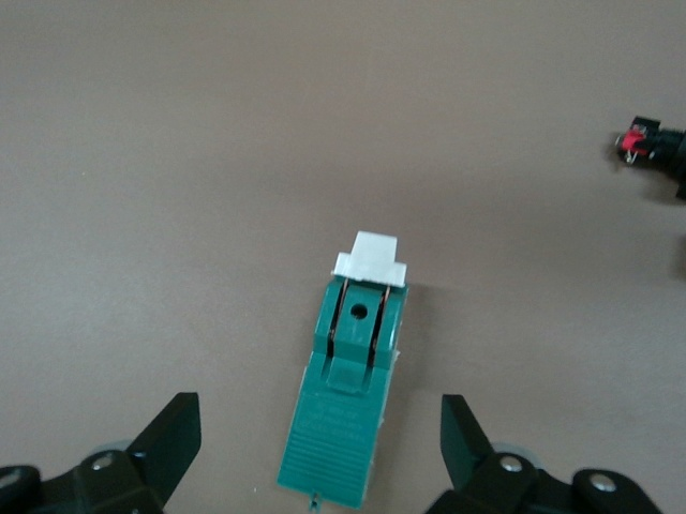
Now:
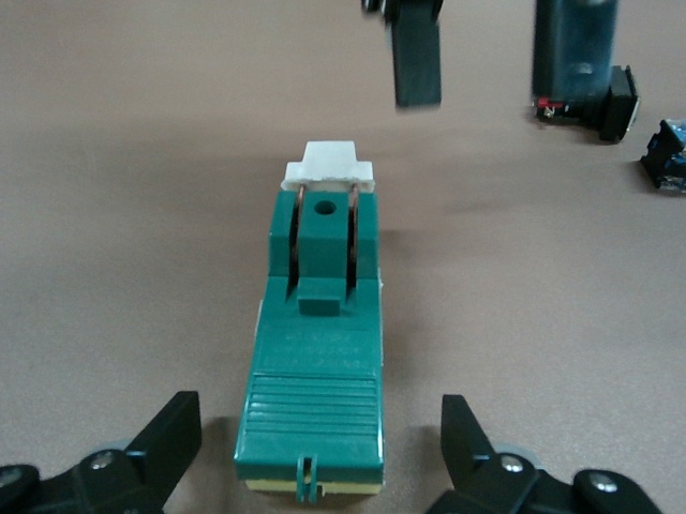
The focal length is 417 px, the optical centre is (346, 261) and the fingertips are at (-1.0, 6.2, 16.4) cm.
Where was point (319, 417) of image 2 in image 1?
[328, 470]
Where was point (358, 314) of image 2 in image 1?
[368, 397]
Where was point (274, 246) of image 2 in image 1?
[318, 339]
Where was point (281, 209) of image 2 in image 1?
[328, 300]
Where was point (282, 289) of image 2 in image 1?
[320, 363]
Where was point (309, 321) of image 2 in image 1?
[333, 397]
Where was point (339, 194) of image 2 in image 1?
[374, 293]
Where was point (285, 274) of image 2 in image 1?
[324, 352]
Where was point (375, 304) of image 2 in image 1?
[381, 392]
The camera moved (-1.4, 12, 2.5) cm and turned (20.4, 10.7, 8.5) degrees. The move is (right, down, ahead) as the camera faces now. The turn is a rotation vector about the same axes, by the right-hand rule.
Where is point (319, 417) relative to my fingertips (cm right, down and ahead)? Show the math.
Match in image 1: (328, 470)
Lens distortion: small
Corrected for the turn = (328, 470) rotated by (-20.4, -10.7, -8.5) degrees = (285, 724)
Disparity in y = 724 − 417 = 307 px
Pixels from centre = 724 − 261 = 463 px
Depth = (focal length × move down − pixels from centre × move ahead) ÷ disparity = (417 × 12 − 463 × 2.5) ÷ 307 = (5004 − 1157.5) ÷ 307 = 3846.5 ÷ 307 = 12.5 cm
Right of the camera = (x − centre x) × depth ÷ focal length = (319 − 346) × 12.5 ÷ 417 = -0.8 cm
Down from the camera = (y − centre y) × depth ÷ focal length = (417 − 261) × 12.5 ÷ 417 = 4.7 cm
From the fingertips = (right, down, depth) − fingertips = (-0.8, 4.7, 12.5) − (-1.0, 6.2, 16.4) = (0.2, -1.5, -3.9) cm
Between the fingers? no
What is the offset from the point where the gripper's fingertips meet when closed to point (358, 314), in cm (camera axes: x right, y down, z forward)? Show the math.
Match in image 1: (368, 397)
Lens distortion: small
Corrected for the turn = (368, 397) rotated by (-20.4, -10.7, -8.5) degrees = (323, 593)
Disparity in y = 593 − 314 = 279 px
Pixels from centre = 593 − 261 = 332 px
Depth = (focal length × move down − pixels from centre × move ahead) ÷ disparity = (417 × 12 − 332 × 2.5) ÷ 279 = (5004 − 830) ÷ 279 = 4174 ÷ 279 = 15.0 cm
Right of the camera = (x − centre x) × depth ÷ focal length = (358 − 346) × 15.0 ÷ 417 = 0.4 cm
Down from the camera = (y − centre y) × depth ÷ focal length = (314 − 261) × 15.0 ÷ 417 = 1.9 cm
From the fingertips = (right, down, depth) − fingertips = (0.4, 1.9, 15.0) − (-1.0, 6.2, 16.4) = (1.4, -4.3, -1.4) cm
Between the fingers? no
